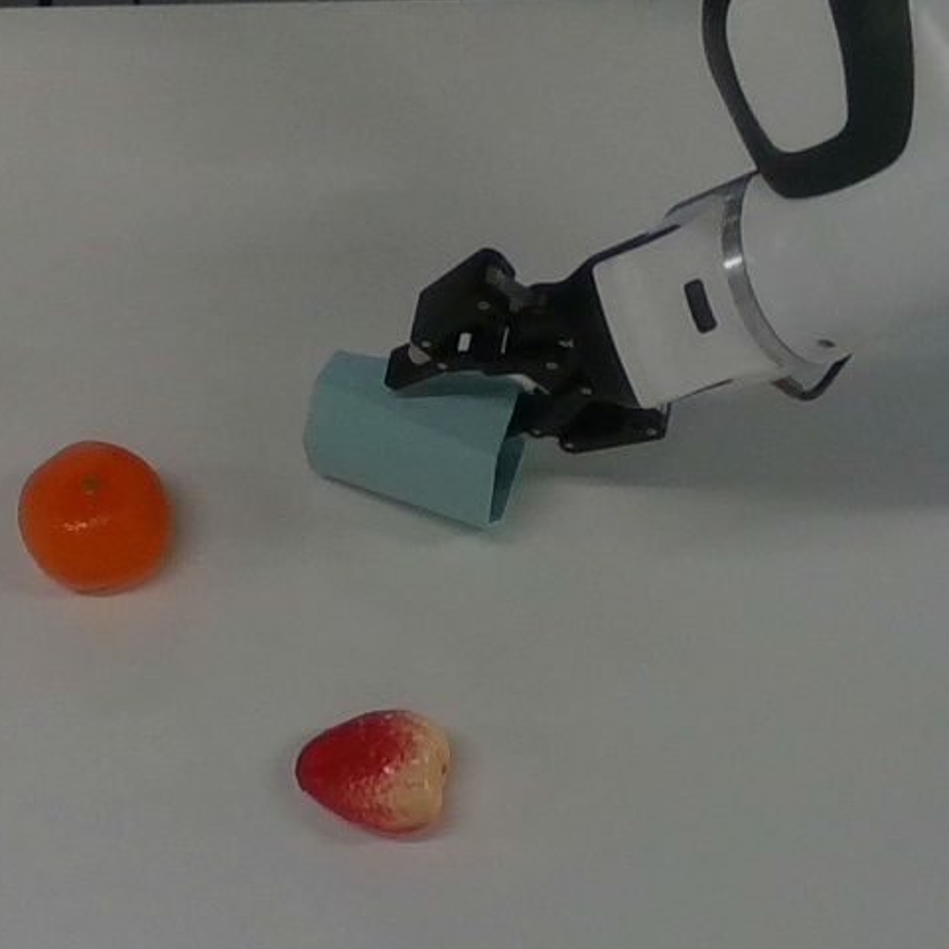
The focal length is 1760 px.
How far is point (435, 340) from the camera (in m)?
0.84
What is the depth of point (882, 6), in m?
0.65
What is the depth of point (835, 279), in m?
0.70
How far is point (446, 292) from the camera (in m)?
0.82
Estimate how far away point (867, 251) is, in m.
0.68
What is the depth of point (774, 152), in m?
0.69
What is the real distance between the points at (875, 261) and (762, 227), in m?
0.05
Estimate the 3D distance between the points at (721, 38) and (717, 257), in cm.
8.6
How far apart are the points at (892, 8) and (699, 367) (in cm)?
15.3
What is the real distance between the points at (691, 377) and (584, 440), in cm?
18.0
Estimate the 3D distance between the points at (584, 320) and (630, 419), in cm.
9.4
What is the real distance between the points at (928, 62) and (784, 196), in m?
0.08
